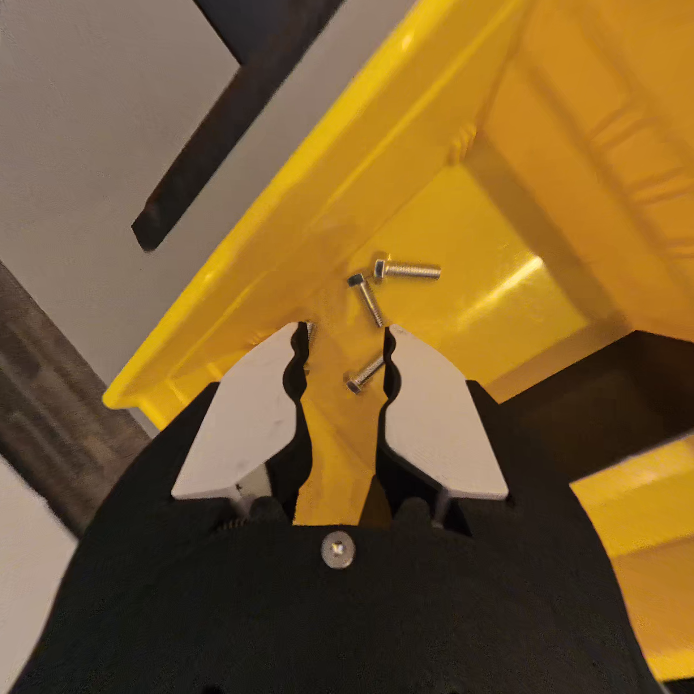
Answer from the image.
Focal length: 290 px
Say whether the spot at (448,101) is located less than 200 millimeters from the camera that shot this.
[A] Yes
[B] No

[A]

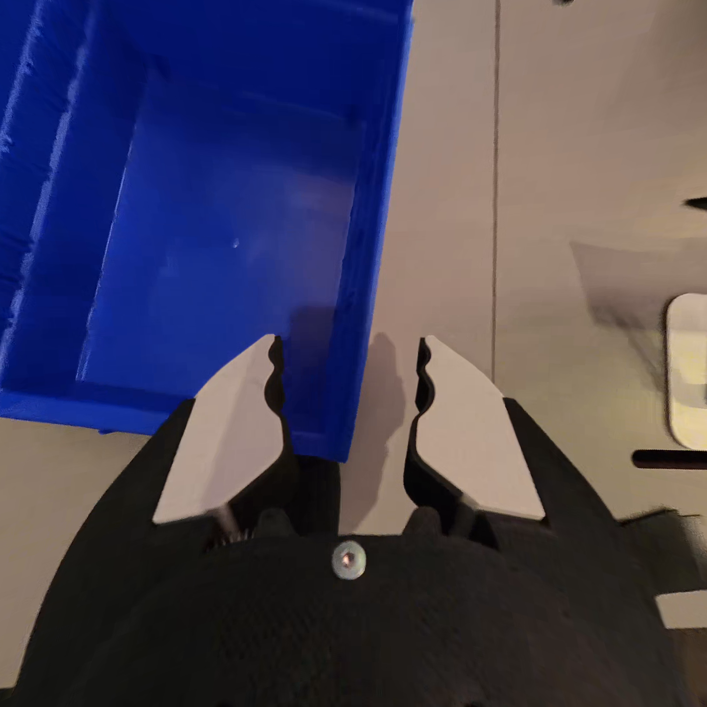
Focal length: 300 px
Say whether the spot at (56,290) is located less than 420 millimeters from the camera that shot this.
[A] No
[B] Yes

[B]

